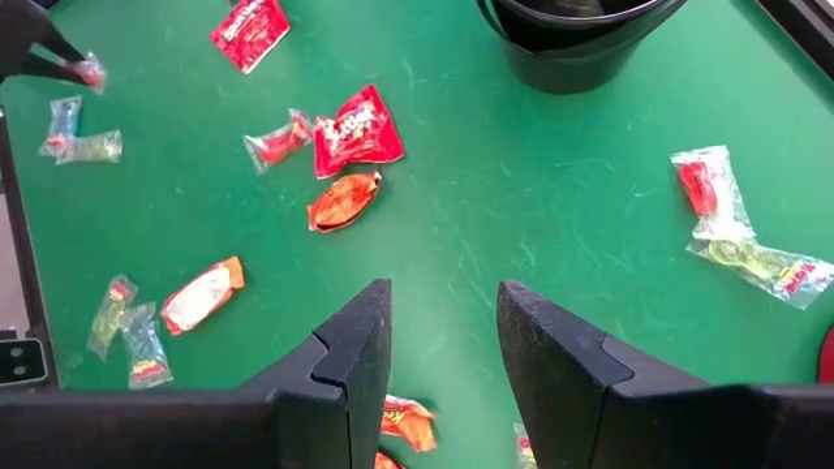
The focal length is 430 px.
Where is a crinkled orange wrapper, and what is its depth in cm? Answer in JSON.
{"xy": [407, 417], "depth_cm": 31.4}
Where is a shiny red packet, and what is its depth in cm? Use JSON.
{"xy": [355, 137], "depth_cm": 37.9}
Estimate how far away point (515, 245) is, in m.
0.343
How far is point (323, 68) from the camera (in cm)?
41.8
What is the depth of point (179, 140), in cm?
43.9
